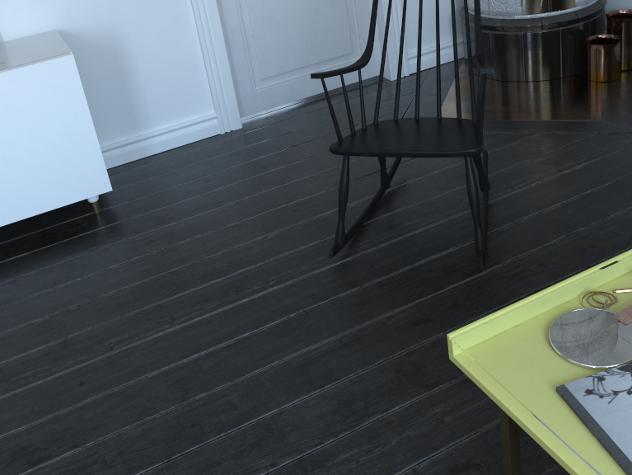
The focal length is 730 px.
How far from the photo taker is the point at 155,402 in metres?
2.12

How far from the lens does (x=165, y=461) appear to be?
1927mm

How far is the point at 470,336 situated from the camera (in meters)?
10.8

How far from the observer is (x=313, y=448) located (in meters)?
1.89

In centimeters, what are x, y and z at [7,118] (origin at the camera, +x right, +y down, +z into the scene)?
(-120, -46, 277)

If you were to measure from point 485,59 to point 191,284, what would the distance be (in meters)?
1.29

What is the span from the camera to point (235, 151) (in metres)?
3.55

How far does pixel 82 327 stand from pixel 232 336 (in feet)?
1.78

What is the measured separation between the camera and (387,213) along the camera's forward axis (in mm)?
2813

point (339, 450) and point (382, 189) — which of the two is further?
point (382, 189)

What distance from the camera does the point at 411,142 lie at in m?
2.42

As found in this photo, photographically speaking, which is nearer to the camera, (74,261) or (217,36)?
(74,261)

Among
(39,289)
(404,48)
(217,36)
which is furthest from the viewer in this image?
(404,48)

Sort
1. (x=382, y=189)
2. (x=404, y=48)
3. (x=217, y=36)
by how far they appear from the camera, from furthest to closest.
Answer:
1. (x=404, y=48)
2. (x=217, y=36)
3. (x=382, y=189)

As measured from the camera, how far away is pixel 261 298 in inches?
96.9

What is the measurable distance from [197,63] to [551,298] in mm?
8721

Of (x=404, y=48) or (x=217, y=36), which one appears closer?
(x=217, y=36)

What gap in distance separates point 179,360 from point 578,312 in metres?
9.75

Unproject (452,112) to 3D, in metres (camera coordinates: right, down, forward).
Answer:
(0.68, -0.61, 3.55)

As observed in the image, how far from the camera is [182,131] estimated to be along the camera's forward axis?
12.1 feet

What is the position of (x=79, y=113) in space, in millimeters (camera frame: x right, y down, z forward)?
(-959, -498, 2880)

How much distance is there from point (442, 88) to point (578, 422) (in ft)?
25.6

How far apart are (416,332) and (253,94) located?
2039 mm
